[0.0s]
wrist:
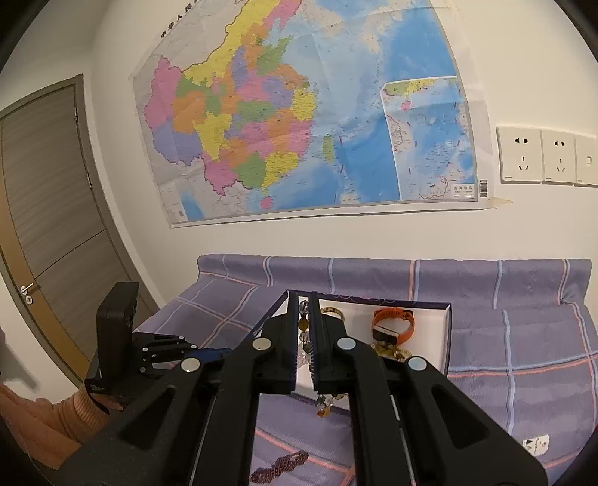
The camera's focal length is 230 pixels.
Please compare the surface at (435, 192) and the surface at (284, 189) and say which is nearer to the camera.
It's the surface at (435, 192).
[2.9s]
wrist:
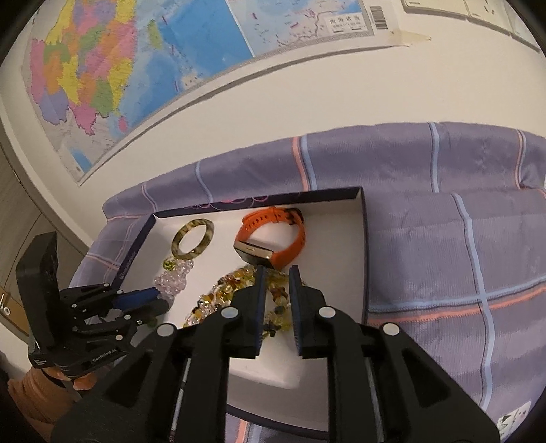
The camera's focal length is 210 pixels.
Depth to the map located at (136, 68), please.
Roughly 7.8 inches.
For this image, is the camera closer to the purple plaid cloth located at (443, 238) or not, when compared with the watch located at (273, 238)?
Yes.
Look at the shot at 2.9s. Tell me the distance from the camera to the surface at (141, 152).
It's about 13.2 inches away.
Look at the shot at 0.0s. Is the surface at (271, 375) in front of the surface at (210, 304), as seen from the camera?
Yes.
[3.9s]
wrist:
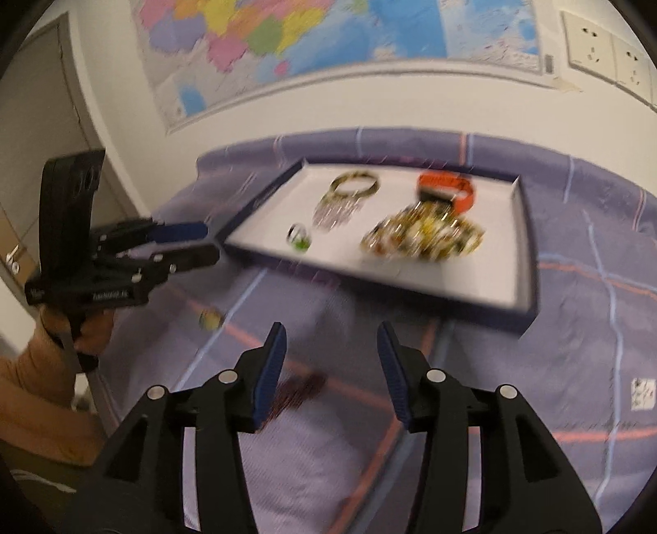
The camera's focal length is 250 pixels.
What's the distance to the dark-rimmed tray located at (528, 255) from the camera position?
The depth is 6.2 inches.
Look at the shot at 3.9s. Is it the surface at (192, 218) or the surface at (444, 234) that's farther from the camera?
the surface at (192, 218)
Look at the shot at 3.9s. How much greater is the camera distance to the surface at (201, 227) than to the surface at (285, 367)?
Roughly 2.1 inches farther from the camera.
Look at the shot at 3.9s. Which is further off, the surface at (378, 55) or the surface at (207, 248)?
The surface at (378, 55) is more distant.
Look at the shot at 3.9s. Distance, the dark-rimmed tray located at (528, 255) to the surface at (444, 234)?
Around 3.1 inches, point to point.
